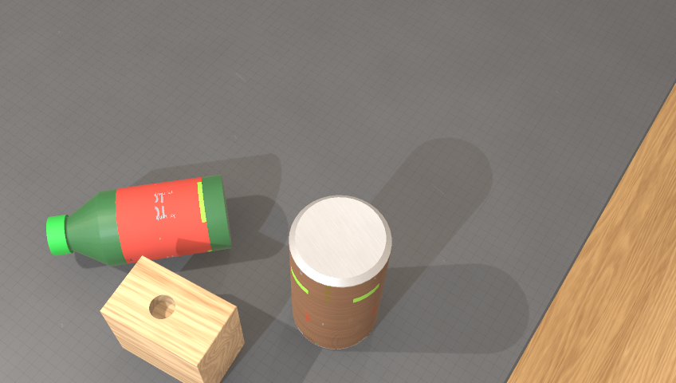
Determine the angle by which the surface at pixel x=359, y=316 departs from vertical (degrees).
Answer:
0 deg
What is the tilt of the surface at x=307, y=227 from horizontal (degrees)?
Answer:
0 deg
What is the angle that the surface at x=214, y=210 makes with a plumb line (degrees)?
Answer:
64 deg
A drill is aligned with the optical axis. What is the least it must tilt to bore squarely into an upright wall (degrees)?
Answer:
59 deg
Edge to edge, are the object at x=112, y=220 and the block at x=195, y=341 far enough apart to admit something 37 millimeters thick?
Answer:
no
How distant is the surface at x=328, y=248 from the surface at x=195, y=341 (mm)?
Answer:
108 millimeters
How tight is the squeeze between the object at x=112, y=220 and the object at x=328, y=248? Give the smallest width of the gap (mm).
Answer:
57 millimeters
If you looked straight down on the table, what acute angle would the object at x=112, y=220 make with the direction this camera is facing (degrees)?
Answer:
76 deg
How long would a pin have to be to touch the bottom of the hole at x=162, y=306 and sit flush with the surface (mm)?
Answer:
12 millimeters
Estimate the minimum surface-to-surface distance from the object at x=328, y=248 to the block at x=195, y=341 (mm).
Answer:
40 millimeters
